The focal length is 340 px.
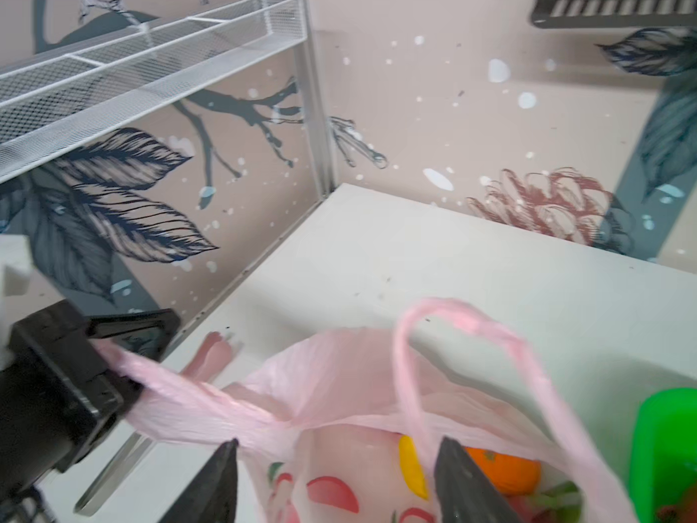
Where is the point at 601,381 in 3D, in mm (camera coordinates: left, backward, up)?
(-311, -422, -139)

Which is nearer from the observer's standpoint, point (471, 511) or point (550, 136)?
point (471, 511)

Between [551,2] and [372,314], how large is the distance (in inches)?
16.04

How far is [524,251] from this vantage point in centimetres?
58.8

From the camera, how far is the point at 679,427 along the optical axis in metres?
0.311

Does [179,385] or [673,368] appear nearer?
[179,385]

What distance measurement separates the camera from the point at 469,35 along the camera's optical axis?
517mm

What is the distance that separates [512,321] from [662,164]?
29.0 centimetres

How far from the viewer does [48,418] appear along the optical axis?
172 mm

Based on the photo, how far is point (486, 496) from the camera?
7.2 centimetres

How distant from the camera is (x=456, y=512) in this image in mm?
80

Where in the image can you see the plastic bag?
(355, 374)

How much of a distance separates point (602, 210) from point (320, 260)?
0.477 metres

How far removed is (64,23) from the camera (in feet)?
1.202

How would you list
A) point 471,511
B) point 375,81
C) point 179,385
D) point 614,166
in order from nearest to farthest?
1. point 471,511
2. point 179,385
3. point 614,166
4. point 375,81

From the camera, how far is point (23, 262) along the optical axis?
8.17 inches

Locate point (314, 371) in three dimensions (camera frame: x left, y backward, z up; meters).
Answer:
(0.026, -0.246, -0.076)

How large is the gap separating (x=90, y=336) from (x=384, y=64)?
594mm

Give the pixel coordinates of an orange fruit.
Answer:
(505, 470)

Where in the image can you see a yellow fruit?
(411, 467)
